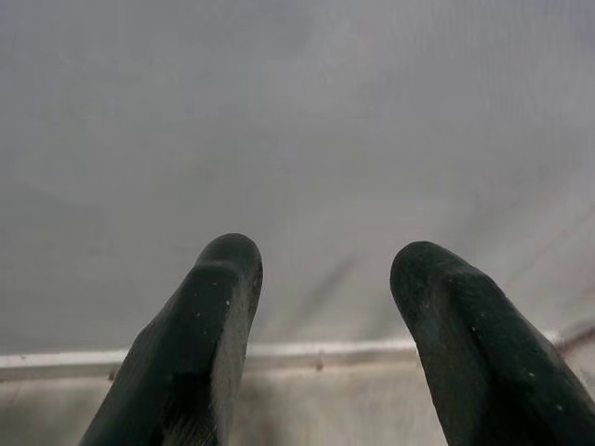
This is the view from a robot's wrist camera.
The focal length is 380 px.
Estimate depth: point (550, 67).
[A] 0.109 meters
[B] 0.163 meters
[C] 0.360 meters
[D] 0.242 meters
[D] 0.242 meters
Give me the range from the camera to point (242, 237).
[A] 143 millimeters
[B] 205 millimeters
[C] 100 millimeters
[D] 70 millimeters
[C] 100 millimeters
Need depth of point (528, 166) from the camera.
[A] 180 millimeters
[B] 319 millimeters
[B] 319 millimeters
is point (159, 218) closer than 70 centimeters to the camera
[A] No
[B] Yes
[B] Yes
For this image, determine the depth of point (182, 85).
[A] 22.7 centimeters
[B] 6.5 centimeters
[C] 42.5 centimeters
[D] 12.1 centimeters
[A] 22.7 centimeters
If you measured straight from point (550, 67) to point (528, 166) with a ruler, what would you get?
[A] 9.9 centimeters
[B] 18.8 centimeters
[A] 9.9 centimeters
